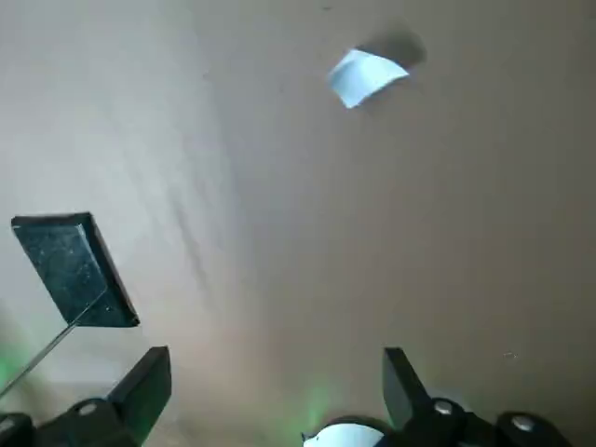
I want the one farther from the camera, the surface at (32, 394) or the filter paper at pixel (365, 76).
the surface at (32, 394)
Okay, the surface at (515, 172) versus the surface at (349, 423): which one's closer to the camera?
the surface at (515, 172)
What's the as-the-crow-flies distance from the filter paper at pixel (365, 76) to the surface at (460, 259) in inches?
9.8 inches
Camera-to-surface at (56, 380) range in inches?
28.6 inches
